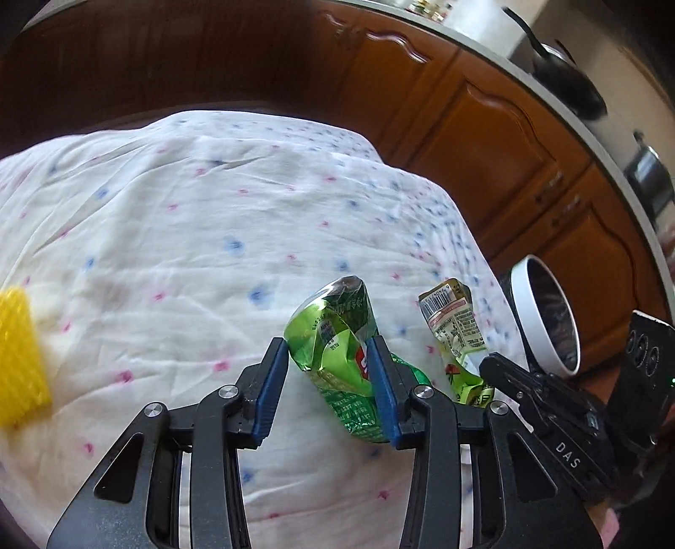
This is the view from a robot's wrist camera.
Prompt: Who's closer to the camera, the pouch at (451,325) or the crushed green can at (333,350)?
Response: The crushed green can

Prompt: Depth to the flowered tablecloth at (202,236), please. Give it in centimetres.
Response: About 16.9 cm

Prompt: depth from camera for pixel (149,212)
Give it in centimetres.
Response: About 16.0 cm

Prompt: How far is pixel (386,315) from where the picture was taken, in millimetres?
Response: About 189 mm

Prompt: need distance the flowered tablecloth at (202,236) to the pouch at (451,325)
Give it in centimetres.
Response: About 18.7 cm

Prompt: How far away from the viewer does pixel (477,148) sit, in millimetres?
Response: About 538 mm

